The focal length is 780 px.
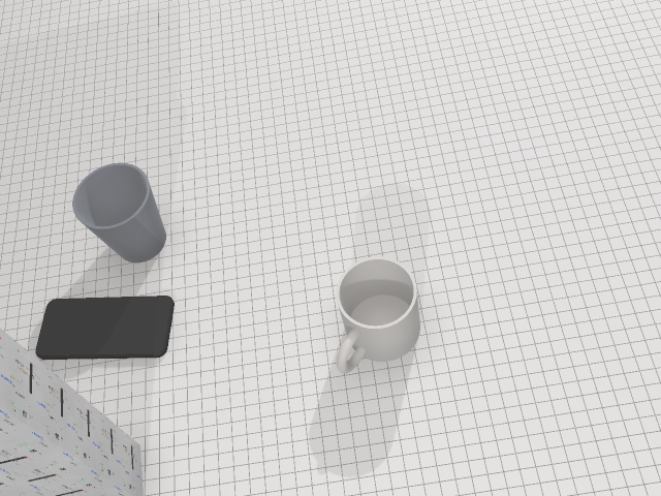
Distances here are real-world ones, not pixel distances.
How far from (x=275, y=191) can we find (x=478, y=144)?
0.25 meters

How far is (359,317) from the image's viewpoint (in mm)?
814

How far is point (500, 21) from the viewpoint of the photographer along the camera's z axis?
1.01 m

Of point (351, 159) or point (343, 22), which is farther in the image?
point (343, 22)

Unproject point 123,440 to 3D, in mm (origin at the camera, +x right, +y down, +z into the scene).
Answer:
(-196, 182, 733)

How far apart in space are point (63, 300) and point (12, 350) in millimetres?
329

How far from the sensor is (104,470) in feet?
2.19

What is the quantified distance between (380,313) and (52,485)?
0.35 m

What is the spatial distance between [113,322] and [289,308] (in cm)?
19.5

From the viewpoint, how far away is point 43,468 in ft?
2.04

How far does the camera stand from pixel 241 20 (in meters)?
1.07

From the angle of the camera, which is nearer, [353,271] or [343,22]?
[353,271]

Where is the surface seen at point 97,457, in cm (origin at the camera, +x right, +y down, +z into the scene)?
(-19.8, 17.8, 66.0)

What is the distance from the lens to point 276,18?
106.7cm

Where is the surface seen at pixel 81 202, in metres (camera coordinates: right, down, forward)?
(-0.271, -0.050, 0.841)

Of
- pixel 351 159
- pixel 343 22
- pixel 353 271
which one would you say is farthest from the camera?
pixel 343 22

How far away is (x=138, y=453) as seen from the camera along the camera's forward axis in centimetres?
76.9

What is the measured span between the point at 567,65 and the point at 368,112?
0.25m

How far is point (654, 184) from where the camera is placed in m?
0.85

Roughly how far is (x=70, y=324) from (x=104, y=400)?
0.10 meters

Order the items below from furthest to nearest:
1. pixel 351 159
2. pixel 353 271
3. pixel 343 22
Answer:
pixel 343 22
pixel 351 159
pixel 353 271

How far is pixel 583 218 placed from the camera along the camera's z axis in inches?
33.13

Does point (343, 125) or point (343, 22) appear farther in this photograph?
point (343, 22)
